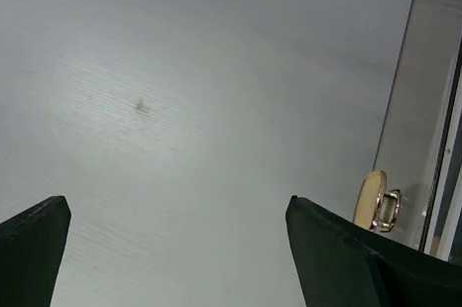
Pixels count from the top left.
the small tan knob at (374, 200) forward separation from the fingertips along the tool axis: 3.3 centimeters
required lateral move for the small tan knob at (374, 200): right
